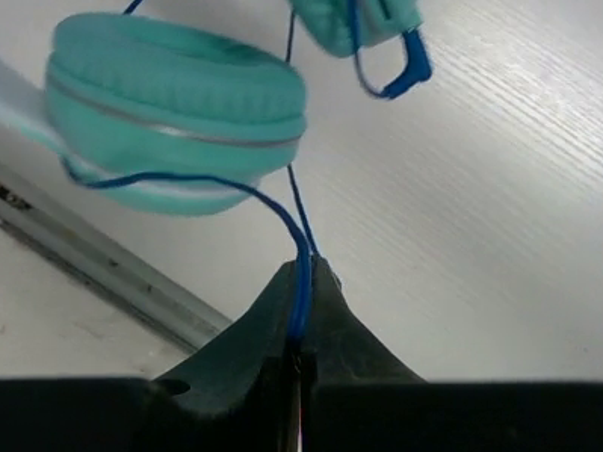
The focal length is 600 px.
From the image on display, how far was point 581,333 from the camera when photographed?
38.1 centimetres

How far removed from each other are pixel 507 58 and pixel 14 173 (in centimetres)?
32.3

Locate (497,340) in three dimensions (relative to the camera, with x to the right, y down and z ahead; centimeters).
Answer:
(12.7, 7.4, 38.4)

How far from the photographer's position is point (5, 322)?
0.394 m

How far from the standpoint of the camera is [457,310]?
1.258 feet

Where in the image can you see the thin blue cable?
(304, 272)

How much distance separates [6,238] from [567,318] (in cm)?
36.4

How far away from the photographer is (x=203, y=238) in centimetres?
38.6

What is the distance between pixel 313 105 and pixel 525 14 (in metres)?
0.145

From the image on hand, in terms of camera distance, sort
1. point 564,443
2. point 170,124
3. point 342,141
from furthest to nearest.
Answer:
point 342,141 > point 170,124 > point 564,443

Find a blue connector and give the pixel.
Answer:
[413, 71]

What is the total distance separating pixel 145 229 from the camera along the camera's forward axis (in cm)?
38.8

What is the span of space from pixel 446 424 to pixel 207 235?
360 millimetres

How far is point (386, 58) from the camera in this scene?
0.370 meters

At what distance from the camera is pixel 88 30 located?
186mm

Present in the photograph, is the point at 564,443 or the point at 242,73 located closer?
the point at 564,443

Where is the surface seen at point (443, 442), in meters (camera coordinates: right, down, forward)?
(0.007, 0.011, 0.031)

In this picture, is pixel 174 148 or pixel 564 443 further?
pixel 174 148

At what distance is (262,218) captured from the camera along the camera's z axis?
38.3cm
